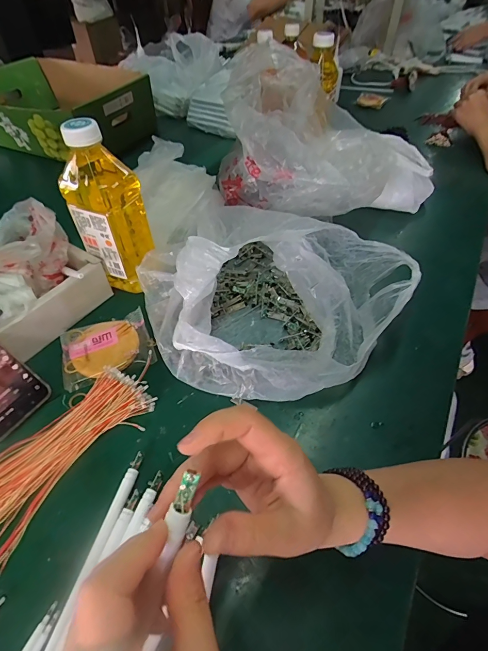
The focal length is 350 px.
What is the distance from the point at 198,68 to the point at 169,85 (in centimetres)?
13.2

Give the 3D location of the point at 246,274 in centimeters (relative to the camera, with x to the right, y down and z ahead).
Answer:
(0.4, -8.1, 55.4)

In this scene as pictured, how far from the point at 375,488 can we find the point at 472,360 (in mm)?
1376

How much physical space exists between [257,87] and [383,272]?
39.9 centimetres

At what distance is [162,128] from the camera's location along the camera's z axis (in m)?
1.023

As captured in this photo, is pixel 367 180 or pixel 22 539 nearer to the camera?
pixel 22 539

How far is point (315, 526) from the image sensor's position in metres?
0.205

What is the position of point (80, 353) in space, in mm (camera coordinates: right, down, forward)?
(-208, 36, 444)

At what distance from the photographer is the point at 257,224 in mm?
483

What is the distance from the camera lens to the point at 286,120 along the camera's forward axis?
57.0 cm

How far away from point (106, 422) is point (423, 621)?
0.953 m

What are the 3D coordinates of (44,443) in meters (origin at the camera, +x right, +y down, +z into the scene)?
(-0.205, 0.122, 0.359)

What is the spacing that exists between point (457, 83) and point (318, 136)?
86.6cm

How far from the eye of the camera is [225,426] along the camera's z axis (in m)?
0.177

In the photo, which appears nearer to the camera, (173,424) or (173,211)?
(173,424)

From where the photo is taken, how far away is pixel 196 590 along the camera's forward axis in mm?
157

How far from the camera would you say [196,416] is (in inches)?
15.59

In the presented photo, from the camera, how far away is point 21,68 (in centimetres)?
97.2

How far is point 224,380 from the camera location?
1.337ft

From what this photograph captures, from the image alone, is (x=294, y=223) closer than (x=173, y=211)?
Yes

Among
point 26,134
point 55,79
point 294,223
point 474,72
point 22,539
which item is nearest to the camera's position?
point 22,539

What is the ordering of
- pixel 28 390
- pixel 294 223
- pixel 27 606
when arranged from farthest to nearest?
1. pixel 294 223
2. pixel 28 390
3. pixel 27 606

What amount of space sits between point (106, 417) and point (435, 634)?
3.132 ft
